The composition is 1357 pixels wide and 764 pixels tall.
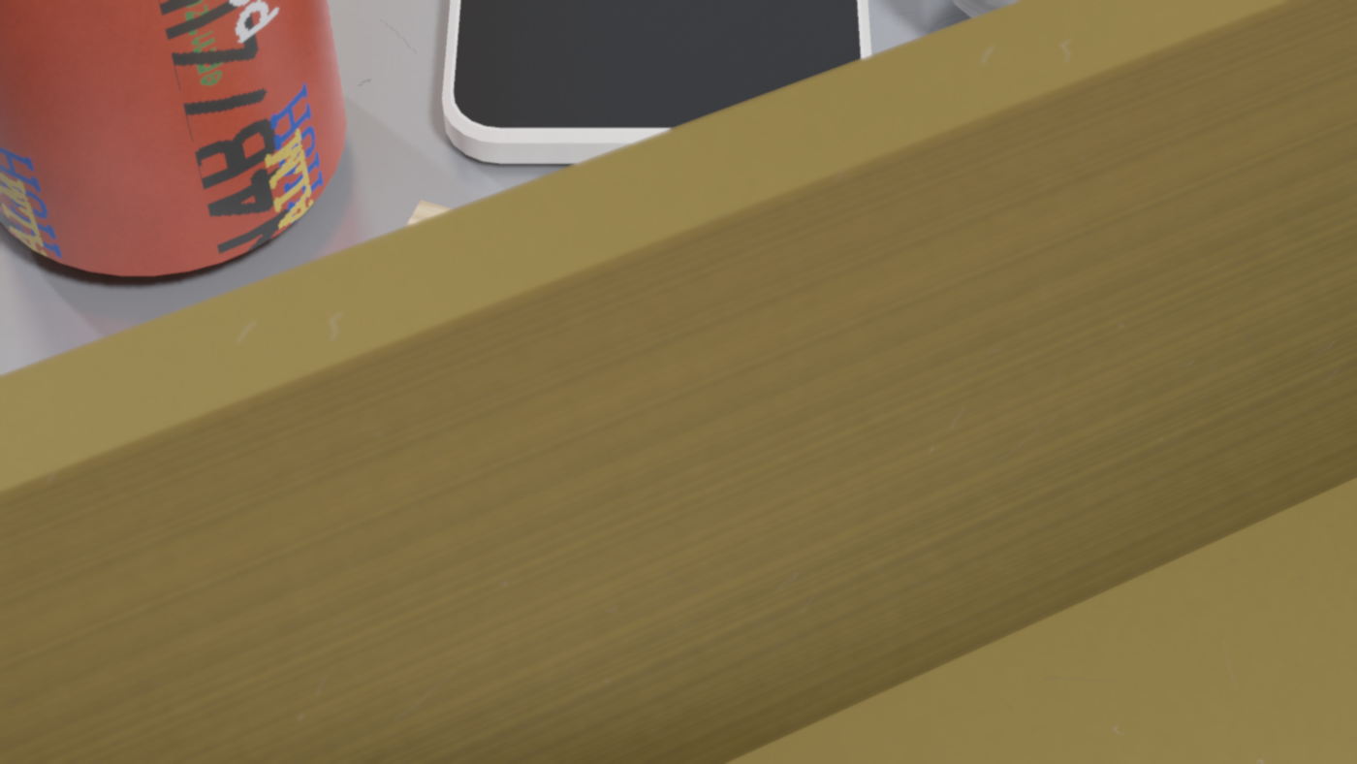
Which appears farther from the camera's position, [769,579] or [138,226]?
[138,226]

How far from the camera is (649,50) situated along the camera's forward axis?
16.00 inches

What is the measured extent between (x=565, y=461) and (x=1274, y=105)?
91mm

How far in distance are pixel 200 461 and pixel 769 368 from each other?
0.217 feet

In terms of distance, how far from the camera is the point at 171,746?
0.260 metres

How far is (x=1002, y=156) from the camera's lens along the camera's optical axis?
0.822ft

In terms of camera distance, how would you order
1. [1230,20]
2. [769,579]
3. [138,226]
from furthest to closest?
[138,226], [769,579], [1230,20]

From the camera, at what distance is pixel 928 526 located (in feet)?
1.001

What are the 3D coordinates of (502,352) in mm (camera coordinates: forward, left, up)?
(235, 18, 3)

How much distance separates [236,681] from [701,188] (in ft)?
0.246

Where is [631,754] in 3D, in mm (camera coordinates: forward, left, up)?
(314, 6, -50)

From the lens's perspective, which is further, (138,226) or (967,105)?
(138,226)

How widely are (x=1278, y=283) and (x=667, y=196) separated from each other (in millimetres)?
101

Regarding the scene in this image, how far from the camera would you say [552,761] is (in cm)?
30.5

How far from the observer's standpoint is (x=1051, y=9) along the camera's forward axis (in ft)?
0.830

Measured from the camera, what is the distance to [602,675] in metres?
0.294

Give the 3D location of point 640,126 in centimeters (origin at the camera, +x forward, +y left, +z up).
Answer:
(39.6, 0.6, 4.3)

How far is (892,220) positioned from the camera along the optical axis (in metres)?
0.250

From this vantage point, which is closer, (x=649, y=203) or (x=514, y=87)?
(x=649, y=203)

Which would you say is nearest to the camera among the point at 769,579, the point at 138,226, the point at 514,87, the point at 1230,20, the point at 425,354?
the point at 425,354

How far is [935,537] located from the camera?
30.8cm

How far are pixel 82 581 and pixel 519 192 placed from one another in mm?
58

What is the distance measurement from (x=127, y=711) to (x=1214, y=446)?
15.6cm
